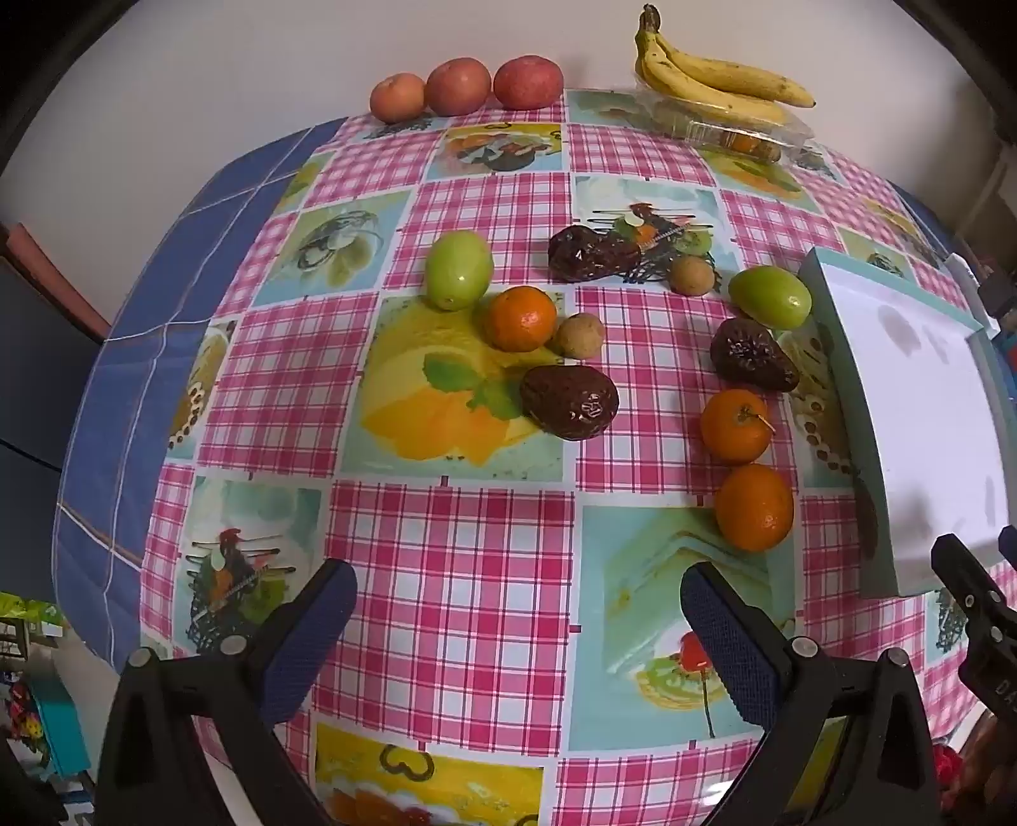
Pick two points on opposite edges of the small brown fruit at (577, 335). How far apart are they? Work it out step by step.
Real size: about 2.4 cm
Edge pixels: (557, 331), (603, 340)
Apparent size = sqrt((603 - 557)^2 + (340 - 331)^2) = 47 px
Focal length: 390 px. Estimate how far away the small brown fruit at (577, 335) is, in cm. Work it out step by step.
Depth = focal length * real size / apparent size = 390 * 2.4 / 47 = 19.9 cm
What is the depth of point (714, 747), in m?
0.12
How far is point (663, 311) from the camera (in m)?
0.21
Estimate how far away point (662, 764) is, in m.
0.12
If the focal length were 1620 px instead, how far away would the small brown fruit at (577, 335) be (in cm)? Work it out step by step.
Depth = focal length * real size / apparent size = 1620 * 2.4 / 47 = 82.7 cm
